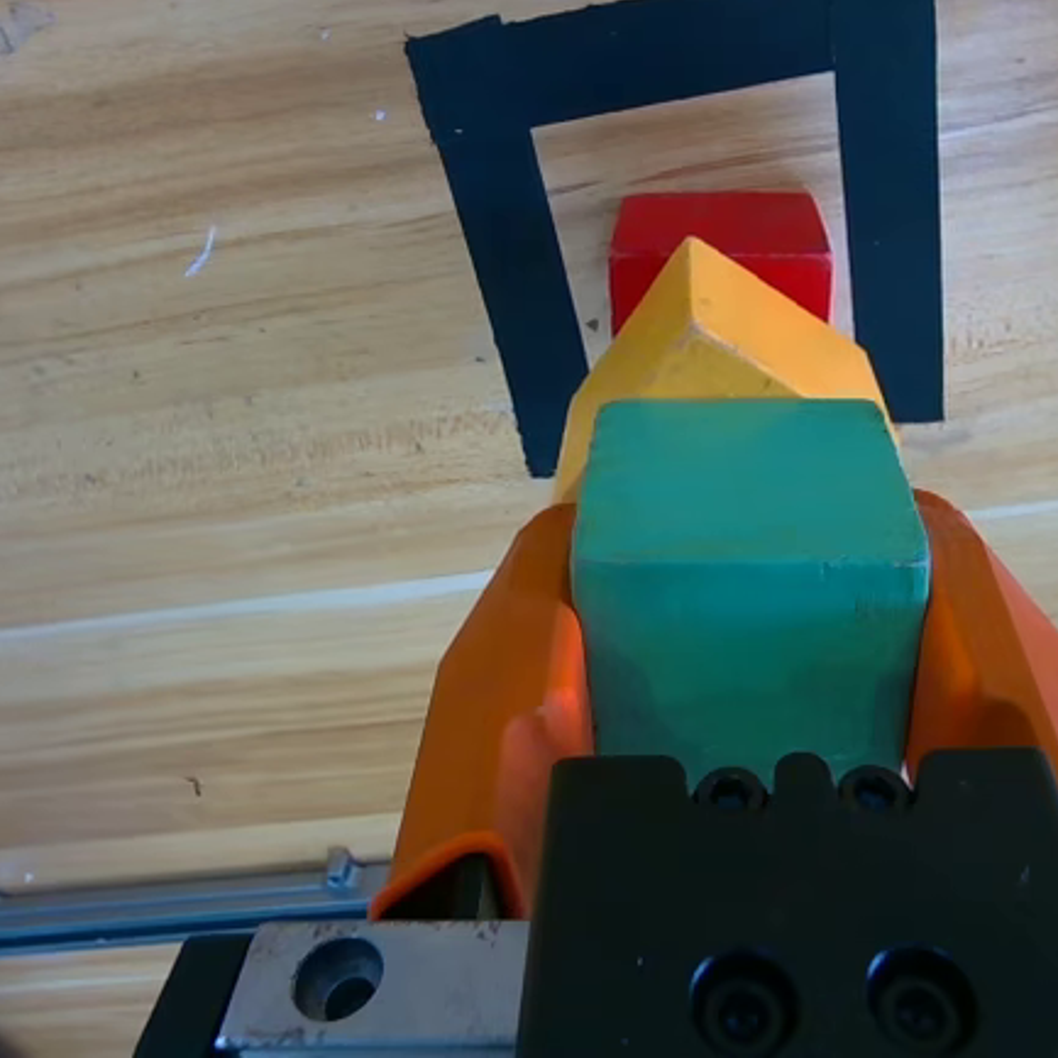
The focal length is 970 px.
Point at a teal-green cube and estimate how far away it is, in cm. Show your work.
Position in the image: (753, 546)
Edge pixels: (572, 591), (927, 591)
Apparent size = 927 - 572 = 355 px
Actual size ≈ 4.0 cm
Depth = focal length · actual size / apparent size = 970 · 4.0 / 355 = 10.9 cm
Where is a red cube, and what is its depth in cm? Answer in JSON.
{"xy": [763, 228], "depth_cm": 18.1}
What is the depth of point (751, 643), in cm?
11.3
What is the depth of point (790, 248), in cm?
17.1
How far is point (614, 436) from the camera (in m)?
0.128
